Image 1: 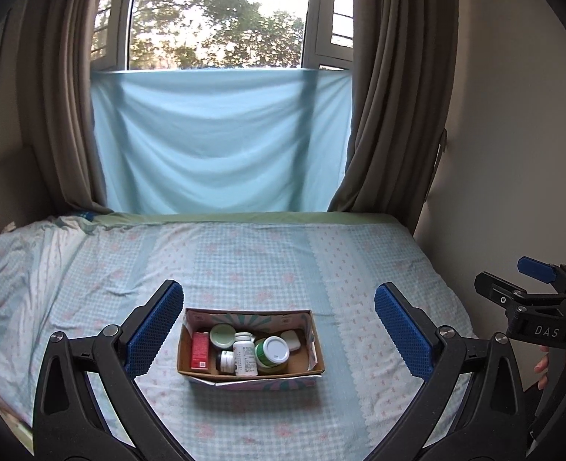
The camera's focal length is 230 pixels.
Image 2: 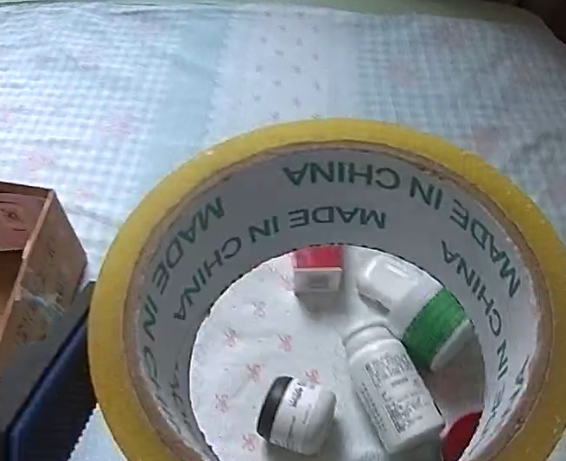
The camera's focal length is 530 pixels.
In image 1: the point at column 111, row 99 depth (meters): 0.696
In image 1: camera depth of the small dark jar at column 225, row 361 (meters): 0.508
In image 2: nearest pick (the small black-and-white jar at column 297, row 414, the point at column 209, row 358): small black-and-white jar at column 297, row 414
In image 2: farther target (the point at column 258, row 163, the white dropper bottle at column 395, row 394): white dropper bottle at column 395, row 394
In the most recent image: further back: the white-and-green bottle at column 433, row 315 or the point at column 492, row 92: point at column 492, row 92
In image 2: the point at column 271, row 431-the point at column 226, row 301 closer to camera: point at column 271, row 431
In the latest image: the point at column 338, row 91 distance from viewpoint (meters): 0.630
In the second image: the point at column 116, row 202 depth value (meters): 0.535
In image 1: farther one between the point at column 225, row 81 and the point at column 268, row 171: point at column 268, row 171
